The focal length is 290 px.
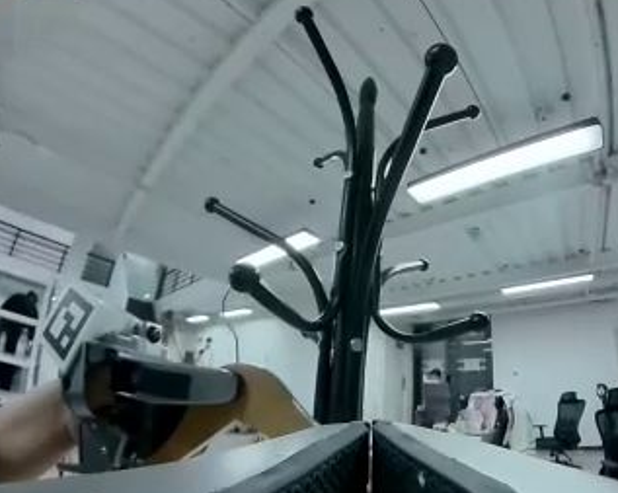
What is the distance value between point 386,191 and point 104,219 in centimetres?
451.9

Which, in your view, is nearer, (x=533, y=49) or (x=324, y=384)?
(x=324, y=384)

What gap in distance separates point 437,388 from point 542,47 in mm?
3137

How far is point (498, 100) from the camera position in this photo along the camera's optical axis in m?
1.499

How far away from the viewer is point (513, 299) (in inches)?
158.91

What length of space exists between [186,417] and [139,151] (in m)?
2.838

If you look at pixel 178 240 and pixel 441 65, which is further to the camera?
pixel 178 240

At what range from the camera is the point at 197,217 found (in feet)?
11.248

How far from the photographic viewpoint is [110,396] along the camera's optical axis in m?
0.185

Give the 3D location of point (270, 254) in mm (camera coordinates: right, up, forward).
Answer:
(-393, -75, 2990)

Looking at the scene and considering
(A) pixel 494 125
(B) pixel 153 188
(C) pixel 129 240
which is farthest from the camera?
(C) pixel 129 240

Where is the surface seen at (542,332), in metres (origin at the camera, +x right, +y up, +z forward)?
(3.838, -1.363, 3.771)

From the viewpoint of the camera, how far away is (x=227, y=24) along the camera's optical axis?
1.432m

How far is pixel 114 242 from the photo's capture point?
12.264 feet

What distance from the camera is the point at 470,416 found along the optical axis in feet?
8.349

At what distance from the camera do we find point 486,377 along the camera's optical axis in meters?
3.884

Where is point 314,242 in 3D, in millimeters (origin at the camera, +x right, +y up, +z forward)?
(51, 37, 2673)

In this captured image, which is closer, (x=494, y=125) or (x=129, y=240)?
(x=494, y=125)

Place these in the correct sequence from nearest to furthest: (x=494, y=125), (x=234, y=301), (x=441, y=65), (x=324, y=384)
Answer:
(x=441, y=65) < (x=324, y=384) < (x=494, y=125) < (x=234, y=301)

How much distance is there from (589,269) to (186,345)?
6836mm

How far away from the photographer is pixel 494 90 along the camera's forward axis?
1456 mm

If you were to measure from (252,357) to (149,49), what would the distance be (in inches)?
183.14

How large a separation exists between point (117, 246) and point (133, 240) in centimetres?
22.3
